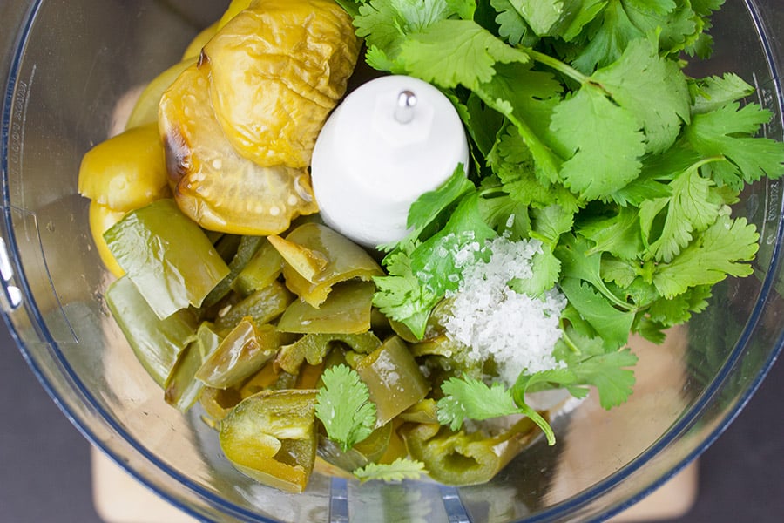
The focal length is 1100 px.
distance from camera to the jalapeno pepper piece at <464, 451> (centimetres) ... 30.8
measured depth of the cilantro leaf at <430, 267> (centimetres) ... 27.9
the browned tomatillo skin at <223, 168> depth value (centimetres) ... 29.9
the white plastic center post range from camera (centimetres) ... 27.5
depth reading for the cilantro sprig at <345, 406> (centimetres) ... 29.1
